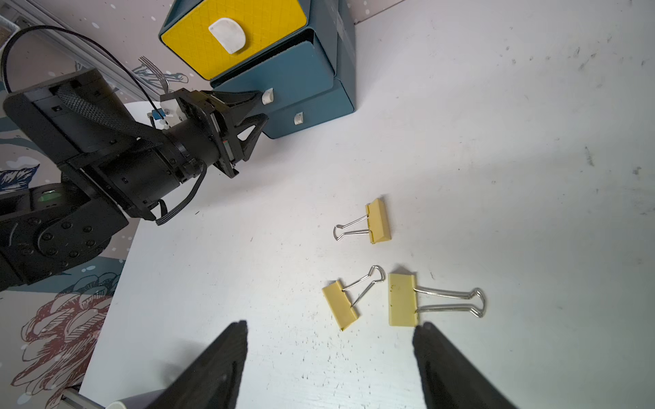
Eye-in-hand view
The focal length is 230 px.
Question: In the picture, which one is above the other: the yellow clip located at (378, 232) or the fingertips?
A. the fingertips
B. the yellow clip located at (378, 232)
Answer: B.

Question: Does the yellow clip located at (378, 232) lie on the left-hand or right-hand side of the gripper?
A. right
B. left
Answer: A.

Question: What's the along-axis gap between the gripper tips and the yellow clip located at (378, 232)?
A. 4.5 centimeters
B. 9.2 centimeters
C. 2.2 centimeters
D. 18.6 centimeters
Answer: D.

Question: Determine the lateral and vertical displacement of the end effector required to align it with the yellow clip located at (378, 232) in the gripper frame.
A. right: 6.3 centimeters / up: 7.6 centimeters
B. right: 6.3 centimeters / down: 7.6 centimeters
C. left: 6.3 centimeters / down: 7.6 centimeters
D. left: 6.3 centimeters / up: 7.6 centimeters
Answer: B.

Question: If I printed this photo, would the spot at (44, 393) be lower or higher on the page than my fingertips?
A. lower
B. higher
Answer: A.

